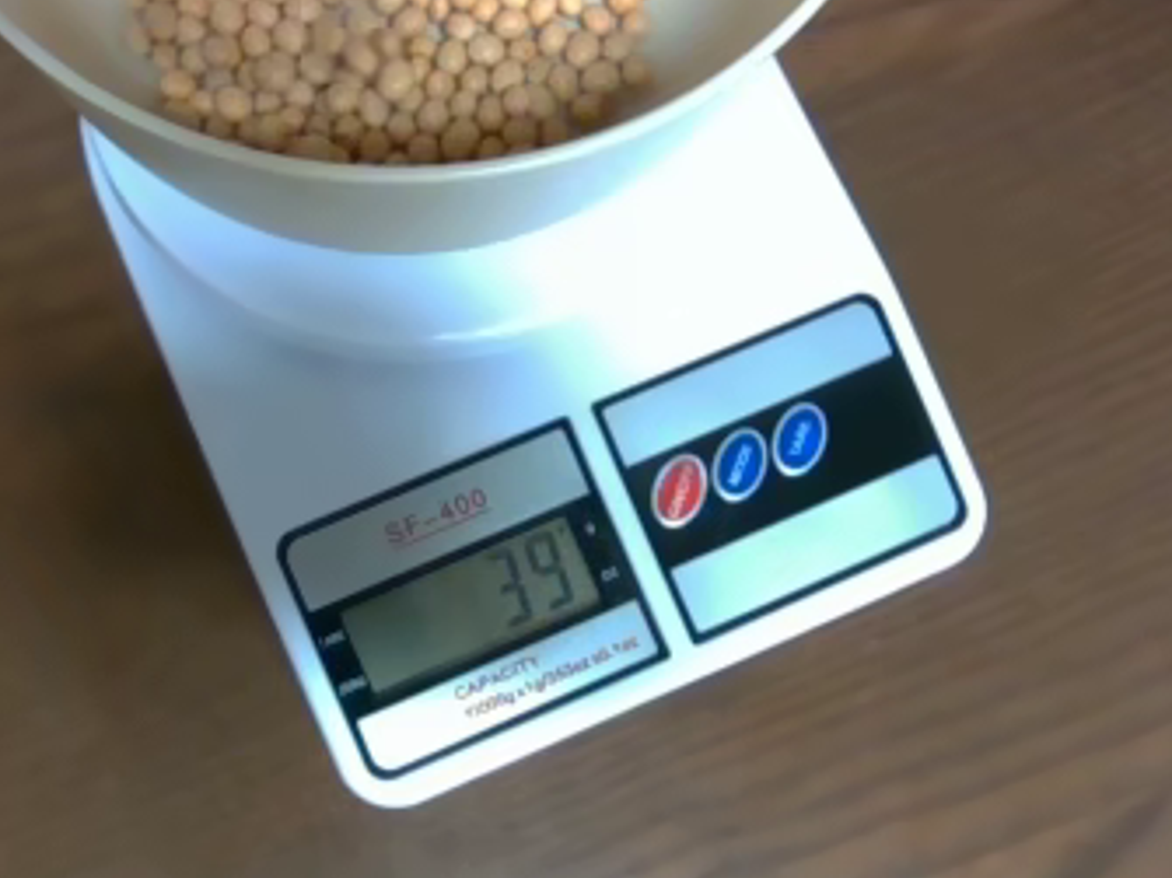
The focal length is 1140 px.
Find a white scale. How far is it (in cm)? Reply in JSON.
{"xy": [589, 459], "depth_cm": 24.3}
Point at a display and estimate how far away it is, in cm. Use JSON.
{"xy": [509, 589], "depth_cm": 24.1}
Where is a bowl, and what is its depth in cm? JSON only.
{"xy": [316, 211], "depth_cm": 17.9}
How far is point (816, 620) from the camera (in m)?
0.245
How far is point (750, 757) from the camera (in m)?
0.255
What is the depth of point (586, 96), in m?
0.224
